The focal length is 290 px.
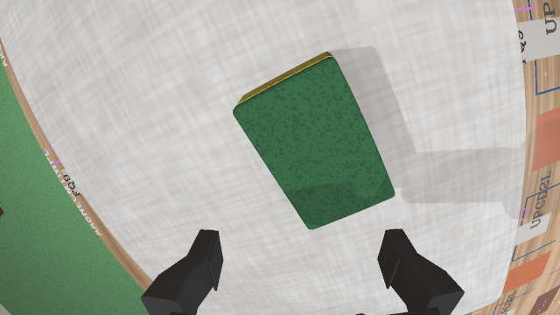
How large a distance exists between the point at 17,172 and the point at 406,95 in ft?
5.458

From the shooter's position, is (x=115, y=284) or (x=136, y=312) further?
(x=136, y=312)

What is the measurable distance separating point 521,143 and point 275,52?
0.186 metres

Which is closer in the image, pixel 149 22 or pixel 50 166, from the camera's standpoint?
pixel 149 22

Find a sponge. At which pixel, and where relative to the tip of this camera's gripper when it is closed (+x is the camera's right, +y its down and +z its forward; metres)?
(316, 142), offset (0.007, -0.052, 0.005)

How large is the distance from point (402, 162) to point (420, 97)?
4.4 centimetres

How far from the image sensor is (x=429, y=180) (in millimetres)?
180

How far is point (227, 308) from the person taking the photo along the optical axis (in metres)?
0.265

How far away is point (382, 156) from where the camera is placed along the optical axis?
0.174 metres

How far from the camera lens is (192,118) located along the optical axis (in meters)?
0.171

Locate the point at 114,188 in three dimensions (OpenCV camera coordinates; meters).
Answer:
(-0.131, 0.025, 0.203)

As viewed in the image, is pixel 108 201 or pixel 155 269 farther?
pixel 155 269

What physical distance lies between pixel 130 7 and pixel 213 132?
3.70 inches

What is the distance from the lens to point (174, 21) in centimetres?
14.4

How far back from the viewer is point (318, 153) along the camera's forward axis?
0.147m

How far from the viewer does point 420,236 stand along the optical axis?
0.204 metres

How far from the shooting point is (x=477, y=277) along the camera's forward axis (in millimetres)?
228

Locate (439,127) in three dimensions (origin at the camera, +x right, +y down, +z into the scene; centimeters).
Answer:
(10.0, -1.9, 16.2)
